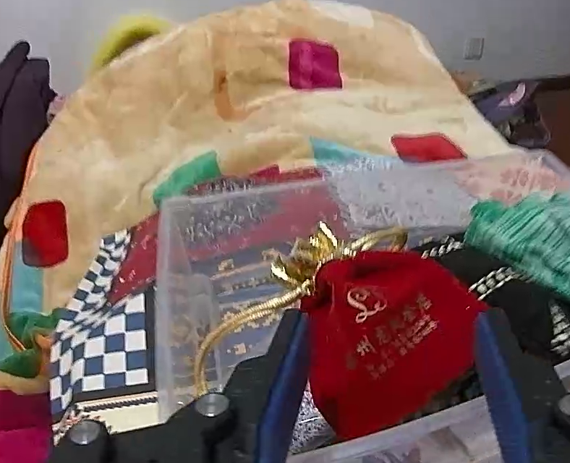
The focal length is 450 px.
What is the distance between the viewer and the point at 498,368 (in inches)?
3.37

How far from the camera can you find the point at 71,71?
1.334 meters

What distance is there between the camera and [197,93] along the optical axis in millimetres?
628

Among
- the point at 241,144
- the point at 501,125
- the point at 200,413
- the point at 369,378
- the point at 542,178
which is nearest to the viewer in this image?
the point at 200,413

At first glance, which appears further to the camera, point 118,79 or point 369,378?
point 118,79

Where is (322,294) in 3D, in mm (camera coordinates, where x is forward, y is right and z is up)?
(173, 14, -24)

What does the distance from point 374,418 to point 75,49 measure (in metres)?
1.520

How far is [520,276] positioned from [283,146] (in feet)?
1.198

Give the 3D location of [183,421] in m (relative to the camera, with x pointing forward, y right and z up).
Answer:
(0.080, -0.021, -0.036)

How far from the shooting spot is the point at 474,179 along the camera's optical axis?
10.84 inches

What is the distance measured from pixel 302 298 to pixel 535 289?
0.323ft

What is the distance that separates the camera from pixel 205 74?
632 mm

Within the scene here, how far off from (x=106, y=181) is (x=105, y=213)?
50 millimetres

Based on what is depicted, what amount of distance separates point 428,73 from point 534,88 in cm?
86.5

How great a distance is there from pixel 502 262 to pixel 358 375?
88 millimetres

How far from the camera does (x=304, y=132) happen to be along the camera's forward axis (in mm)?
534

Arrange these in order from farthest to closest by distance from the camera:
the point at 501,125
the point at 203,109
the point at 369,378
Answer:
the point at 501,125 → the point at 203,109 → the point at 369,378

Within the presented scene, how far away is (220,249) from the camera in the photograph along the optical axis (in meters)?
0.293

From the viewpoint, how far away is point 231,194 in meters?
0.253

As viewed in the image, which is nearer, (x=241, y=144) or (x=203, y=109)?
(x=241, y=144)

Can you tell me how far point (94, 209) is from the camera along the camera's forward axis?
21.84 inches

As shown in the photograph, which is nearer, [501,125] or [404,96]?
[404,96]

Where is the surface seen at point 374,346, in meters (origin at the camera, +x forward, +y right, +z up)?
(0.153, 0.031, -0.041)
